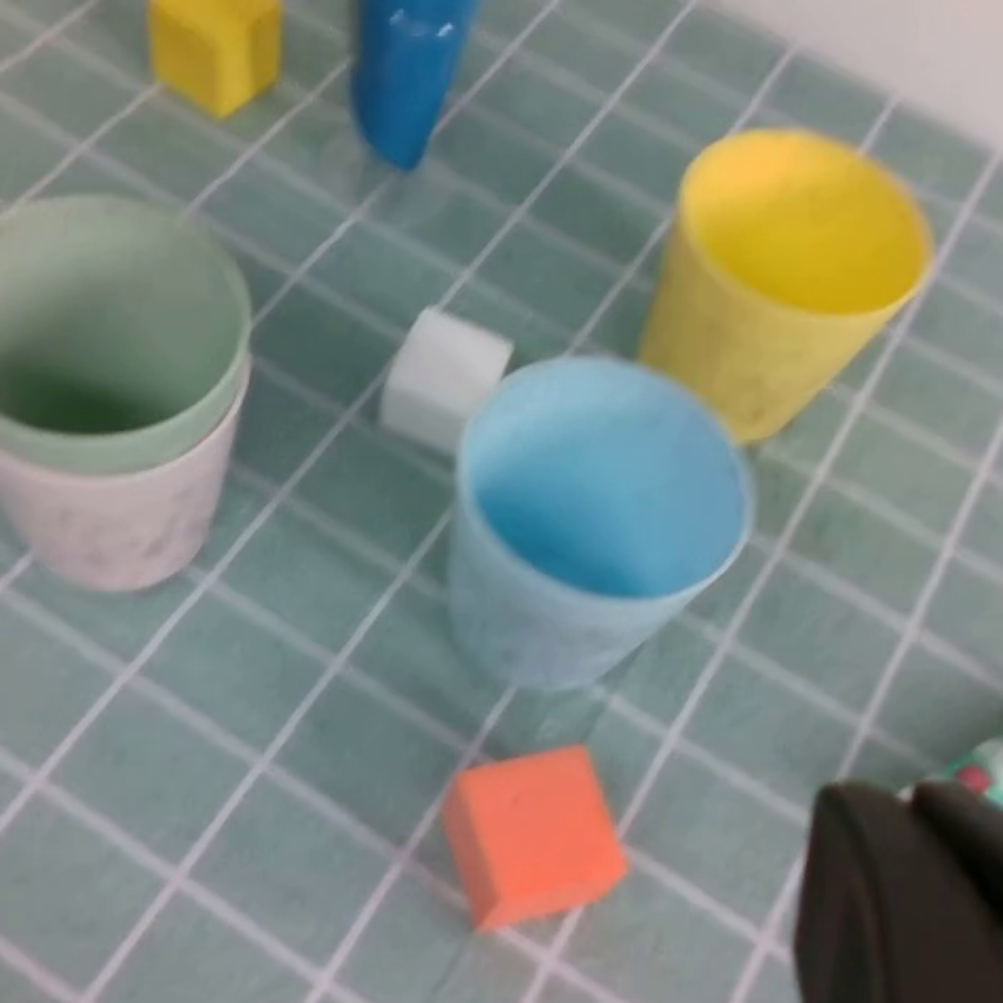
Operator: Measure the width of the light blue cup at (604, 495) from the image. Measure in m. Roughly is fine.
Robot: 0.10
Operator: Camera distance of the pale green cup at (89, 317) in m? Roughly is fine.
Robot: 0.36
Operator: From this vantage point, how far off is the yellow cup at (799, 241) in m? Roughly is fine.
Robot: 0.45
